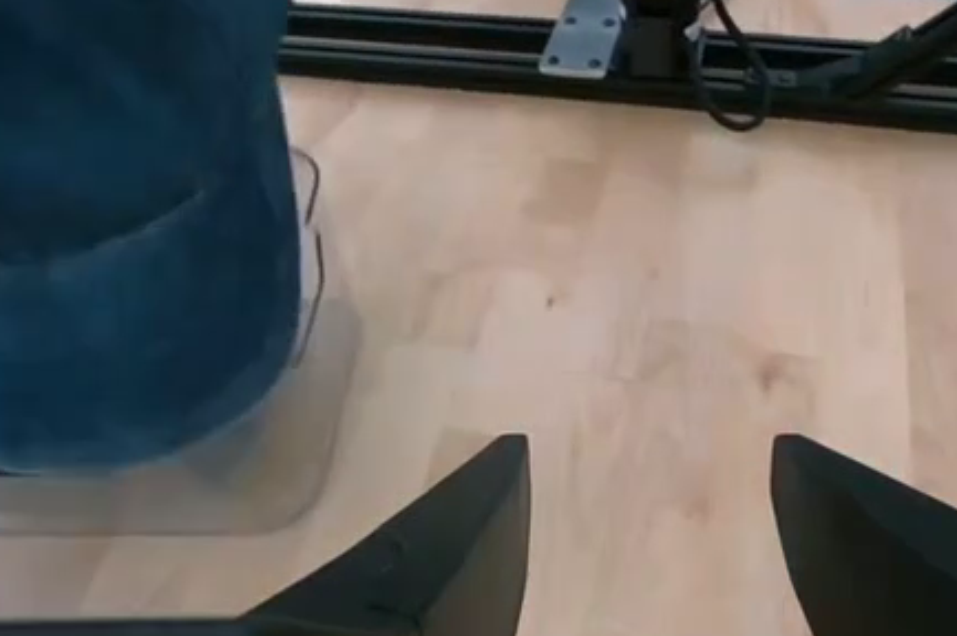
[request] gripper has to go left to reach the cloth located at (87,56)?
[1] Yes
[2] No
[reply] 1
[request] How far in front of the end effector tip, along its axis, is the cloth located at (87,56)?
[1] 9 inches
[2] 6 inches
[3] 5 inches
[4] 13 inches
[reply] 3
